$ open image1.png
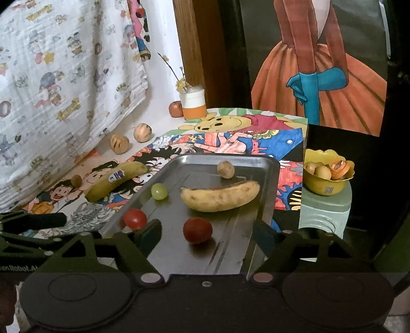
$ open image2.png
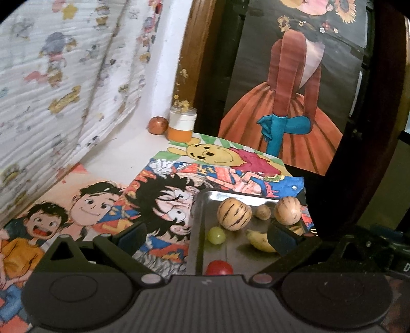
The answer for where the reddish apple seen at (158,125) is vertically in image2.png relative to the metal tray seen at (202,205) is up.
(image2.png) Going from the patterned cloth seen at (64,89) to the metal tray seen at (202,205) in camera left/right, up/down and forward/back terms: 21.1 cm to the right, 18.2 cm down and 12.2 cm forward.
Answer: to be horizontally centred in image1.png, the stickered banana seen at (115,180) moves right.
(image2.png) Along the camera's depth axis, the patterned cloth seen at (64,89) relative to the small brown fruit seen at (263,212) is closer.
